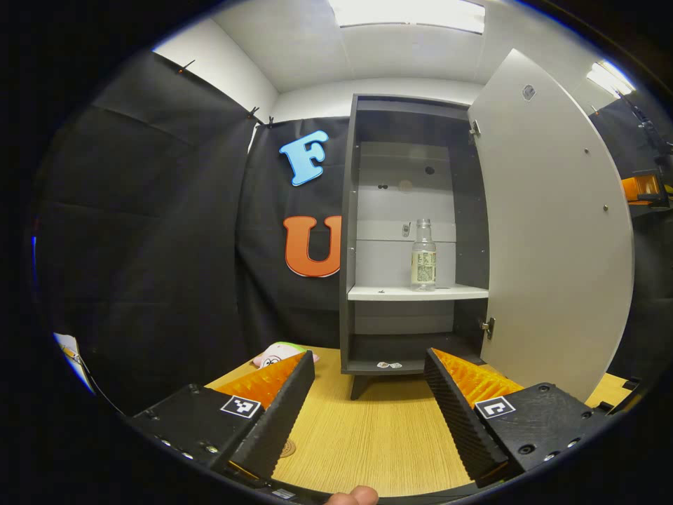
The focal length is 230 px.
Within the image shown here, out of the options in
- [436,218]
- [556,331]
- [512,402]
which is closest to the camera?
[512,402]

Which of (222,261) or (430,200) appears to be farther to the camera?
(222,261)

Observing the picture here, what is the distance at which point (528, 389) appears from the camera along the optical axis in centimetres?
5.3

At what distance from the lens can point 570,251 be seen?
0.18 meters

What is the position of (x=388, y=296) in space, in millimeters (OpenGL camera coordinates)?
(104, -103, -443)

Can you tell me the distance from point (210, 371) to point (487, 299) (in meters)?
1.12

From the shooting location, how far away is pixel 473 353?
0.43 metres

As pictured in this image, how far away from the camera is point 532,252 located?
0.28 metres

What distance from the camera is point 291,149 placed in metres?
1.06

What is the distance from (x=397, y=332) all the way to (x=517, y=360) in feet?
1.43

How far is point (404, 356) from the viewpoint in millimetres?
487

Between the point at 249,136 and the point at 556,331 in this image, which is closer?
the point at 556,331

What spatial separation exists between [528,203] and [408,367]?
0.46m

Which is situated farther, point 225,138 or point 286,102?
point 286,102

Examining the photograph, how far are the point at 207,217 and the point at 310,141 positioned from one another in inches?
26.43

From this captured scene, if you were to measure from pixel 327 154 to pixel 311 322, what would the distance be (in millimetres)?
907

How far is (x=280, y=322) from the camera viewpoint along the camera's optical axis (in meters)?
0.98

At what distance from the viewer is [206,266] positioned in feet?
2.78

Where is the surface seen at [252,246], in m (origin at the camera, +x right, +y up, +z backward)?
(-0.399, 0.032, -1.004)

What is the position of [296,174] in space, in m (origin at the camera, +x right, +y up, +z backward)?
(-0.207, 0.429, -1.039)

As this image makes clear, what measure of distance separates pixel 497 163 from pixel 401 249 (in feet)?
1.43

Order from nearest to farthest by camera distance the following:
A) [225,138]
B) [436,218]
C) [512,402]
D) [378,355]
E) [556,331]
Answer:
[512,402] → [556,331] → [378,355] → [436,218] → [225,138]

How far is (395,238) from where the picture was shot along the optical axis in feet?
2.38
